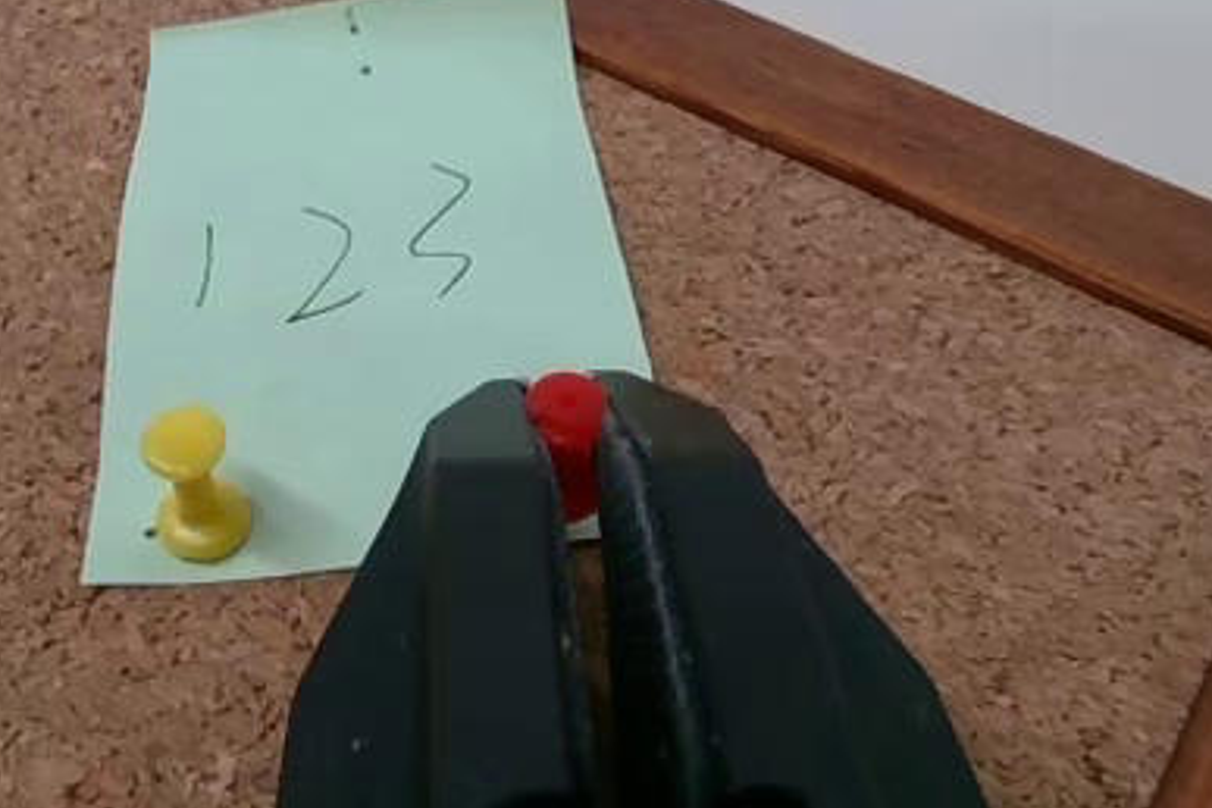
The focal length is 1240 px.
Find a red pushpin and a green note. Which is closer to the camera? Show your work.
Red pushpin: at (562, 405), depth ≈ 9.7 cm
Green note: at (352, 261), depth ≈ 12.2 cm
Depths: 9.7 < 12.2
Answer: red pushpin
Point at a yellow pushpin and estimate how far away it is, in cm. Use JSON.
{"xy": [195, 483], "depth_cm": 9.7}
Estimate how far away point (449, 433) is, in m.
0.09
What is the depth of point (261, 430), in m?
0.11
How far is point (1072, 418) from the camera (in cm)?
10.9
